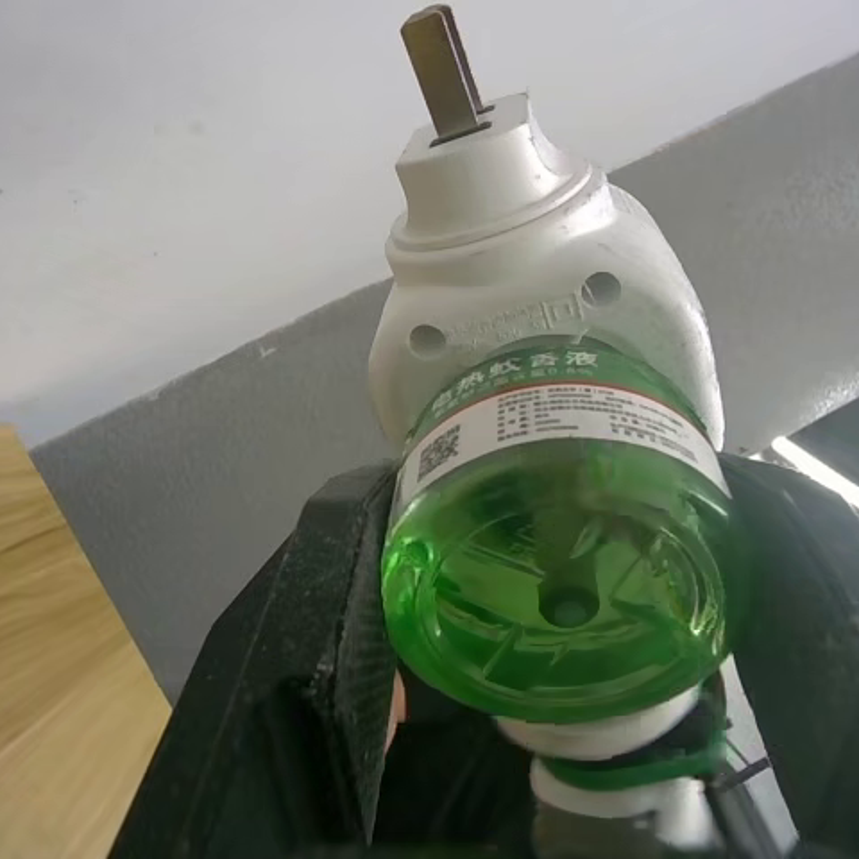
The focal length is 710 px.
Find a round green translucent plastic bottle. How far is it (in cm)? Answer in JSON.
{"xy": [562, 559], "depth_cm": 7.8}
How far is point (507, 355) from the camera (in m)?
0.091
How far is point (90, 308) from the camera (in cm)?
41.4
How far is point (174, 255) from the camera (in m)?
0.404
